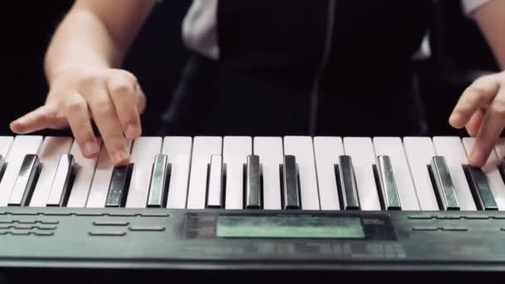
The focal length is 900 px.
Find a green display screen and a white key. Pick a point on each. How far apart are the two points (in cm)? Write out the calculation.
Green display screen: pixel (289, 227), depth ≈ 64.9 cm
White key: pixel (201, 168), depth ≈ 70.6 cm
Gap in the image plane ≈ 7.8 cm
Depth gap = 70.6 - 64.9 = 5.7 cm
Distance = sqrt(gap in the image plane^2 + depth gap^2) = sqrt(7.8^2 + 5.7^2) = 9.7 cm
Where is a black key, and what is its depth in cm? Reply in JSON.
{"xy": [347, 183], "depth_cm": 68.9}
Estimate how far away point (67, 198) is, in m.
0.685
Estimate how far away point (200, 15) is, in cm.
97.4
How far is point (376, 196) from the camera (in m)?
0.686
